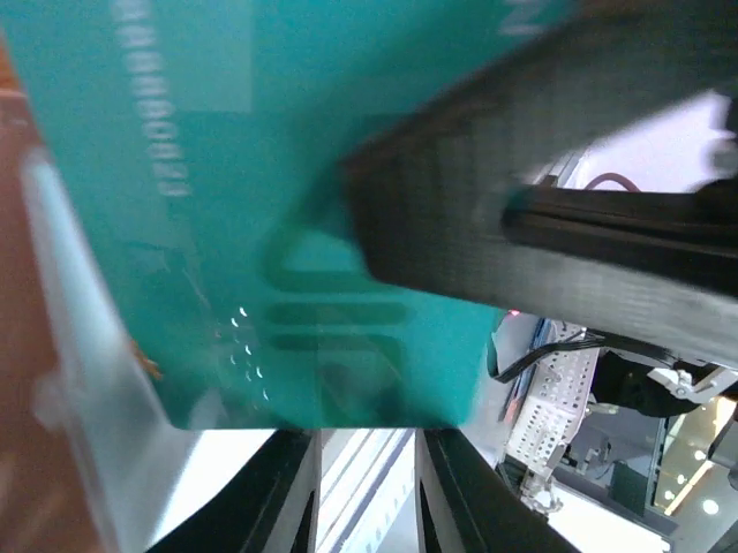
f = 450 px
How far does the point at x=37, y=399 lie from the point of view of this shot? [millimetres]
About 84 millimetres.
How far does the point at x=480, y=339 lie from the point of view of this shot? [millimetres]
About 64 millimetres.
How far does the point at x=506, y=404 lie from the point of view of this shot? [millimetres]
About 615 millimetres.
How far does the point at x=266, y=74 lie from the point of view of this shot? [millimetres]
About 44 millimetres.
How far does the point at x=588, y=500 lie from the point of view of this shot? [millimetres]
About 3070 millimetres.
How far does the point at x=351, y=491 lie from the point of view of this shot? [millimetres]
About 232 millimetres.
